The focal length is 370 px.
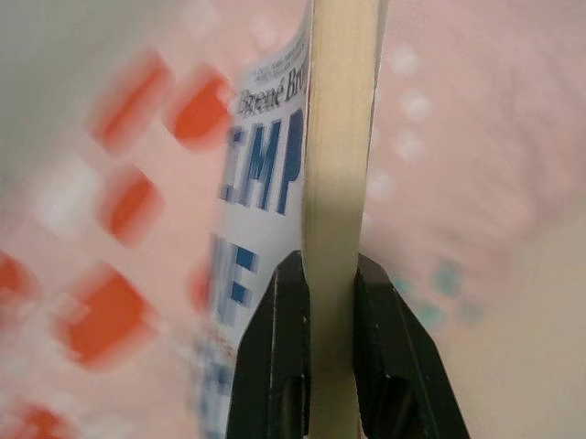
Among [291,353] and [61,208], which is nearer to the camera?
[291,353]

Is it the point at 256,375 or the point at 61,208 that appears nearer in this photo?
the point at 256,375

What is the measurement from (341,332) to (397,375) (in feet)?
0.07

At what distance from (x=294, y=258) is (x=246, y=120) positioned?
0.318ft

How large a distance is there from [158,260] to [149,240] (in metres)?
0.01

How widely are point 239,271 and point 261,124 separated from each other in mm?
62

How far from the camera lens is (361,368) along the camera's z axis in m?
0.08

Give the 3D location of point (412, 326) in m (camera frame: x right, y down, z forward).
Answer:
(0.024, 0.023, 0.074)

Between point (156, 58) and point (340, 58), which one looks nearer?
point (340, 58)

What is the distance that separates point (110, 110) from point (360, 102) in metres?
0.23

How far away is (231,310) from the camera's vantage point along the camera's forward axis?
0.502 ft

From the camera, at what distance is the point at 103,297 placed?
0.691ft

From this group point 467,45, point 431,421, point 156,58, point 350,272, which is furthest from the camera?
point 156,58

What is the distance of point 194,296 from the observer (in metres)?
0.19

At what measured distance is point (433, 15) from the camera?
0.19m

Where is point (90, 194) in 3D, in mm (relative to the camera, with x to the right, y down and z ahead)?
(-133, -14, 240)

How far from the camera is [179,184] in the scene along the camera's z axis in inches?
8.31

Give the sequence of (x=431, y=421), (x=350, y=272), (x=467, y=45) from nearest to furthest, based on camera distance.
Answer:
1. (x=431, y=421)
2. (x=350, y=272)
3. (x=467, y=45)

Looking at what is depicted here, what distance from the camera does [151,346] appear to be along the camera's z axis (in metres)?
0.19

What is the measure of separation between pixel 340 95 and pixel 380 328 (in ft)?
0.18

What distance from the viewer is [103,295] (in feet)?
0.69

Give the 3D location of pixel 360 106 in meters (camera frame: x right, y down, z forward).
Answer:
(0.016, -0.026, 0.089)

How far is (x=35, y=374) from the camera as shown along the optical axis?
0.681 feet
